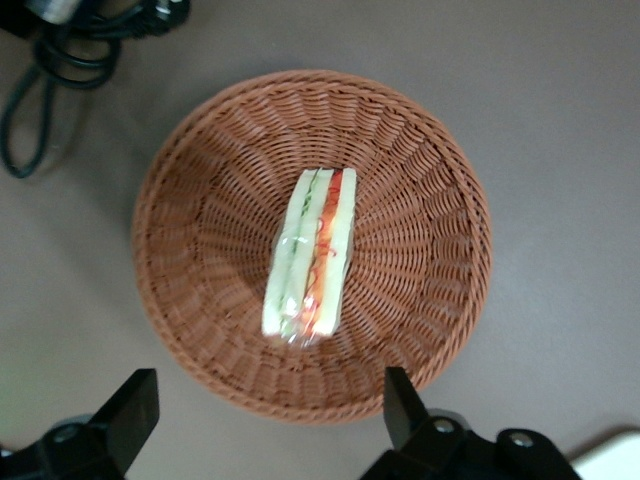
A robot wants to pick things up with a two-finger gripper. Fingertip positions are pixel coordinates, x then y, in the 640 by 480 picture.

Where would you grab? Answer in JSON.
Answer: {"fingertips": [[247, 283], [365, 285]]}

